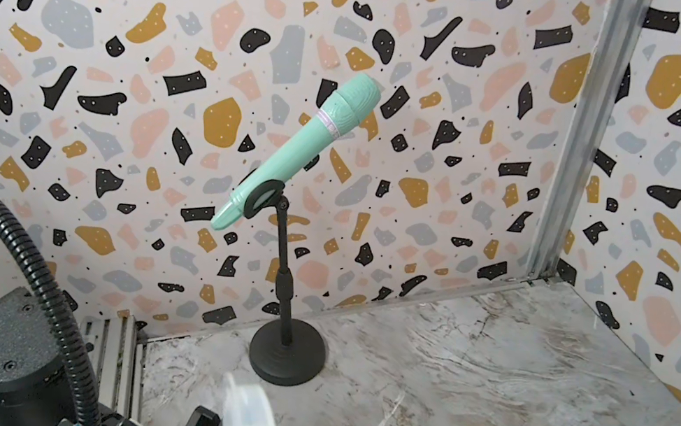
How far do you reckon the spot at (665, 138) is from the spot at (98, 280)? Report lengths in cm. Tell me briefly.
That's roughly 81.3 centimetres.
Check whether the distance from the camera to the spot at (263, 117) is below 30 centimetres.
no
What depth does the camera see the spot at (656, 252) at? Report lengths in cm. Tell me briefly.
The depth is 72.1 centimetres.
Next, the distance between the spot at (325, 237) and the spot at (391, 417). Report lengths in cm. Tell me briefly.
27.8 centimetres or so.
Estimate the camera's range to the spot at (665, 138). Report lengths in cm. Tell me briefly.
The depth is 69.4 centimetres.
